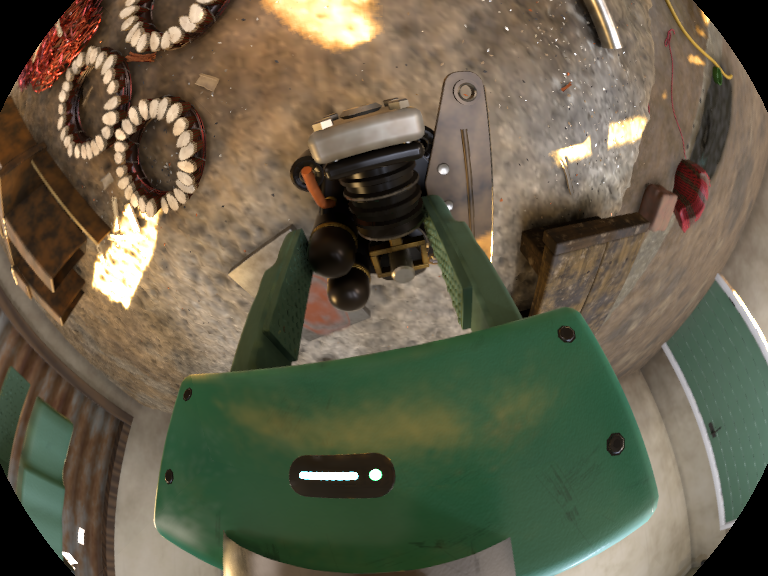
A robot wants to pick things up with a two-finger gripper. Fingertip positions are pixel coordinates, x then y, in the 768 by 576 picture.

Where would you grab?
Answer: [[146, 92], [156, 131]]

